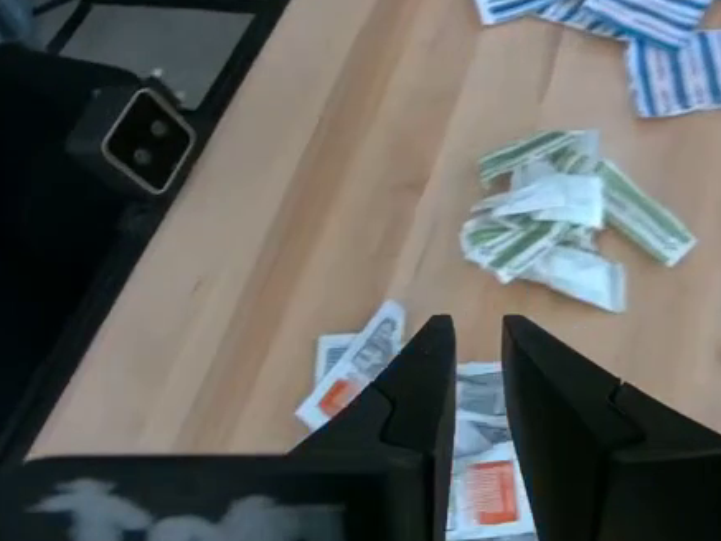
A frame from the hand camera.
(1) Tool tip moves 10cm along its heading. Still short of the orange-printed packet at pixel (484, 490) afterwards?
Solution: No
